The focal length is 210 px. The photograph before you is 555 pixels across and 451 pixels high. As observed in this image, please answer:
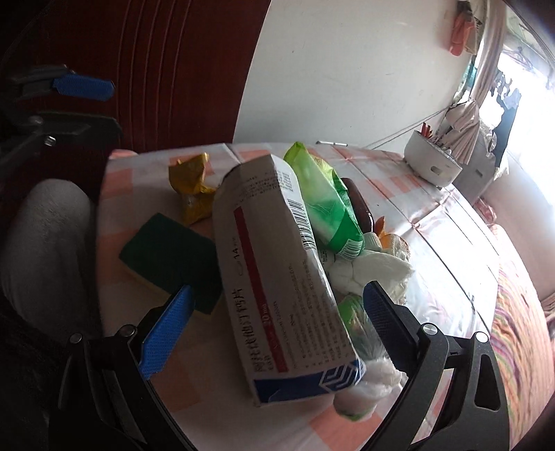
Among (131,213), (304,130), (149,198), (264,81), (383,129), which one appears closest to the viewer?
(131,213)

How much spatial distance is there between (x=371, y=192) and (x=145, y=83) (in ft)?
1.50

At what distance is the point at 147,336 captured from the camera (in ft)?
0.20

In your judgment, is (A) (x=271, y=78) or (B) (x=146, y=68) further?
(A) (x=271, y=78)

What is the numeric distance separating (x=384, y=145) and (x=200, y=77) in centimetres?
100.3

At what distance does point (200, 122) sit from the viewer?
1.096 feet

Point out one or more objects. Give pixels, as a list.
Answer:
- medicine box (278, 278)

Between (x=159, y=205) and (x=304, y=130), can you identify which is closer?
(x=159, y=205)

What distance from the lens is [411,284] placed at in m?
0.26

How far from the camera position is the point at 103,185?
21.5cm

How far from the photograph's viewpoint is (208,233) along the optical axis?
0.22 meters

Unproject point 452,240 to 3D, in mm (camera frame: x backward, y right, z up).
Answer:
(-397, 425, -33)

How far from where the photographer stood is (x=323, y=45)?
17.10 inches

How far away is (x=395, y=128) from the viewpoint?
90.0cm

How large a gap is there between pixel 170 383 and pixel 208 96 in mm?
395

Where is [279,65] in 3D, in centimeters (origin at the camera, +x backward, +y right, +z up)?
(-44.9, 0.0, 42.9)

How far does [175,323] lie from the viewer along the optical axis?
81mm

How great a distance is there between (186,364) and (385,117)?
106.5cm
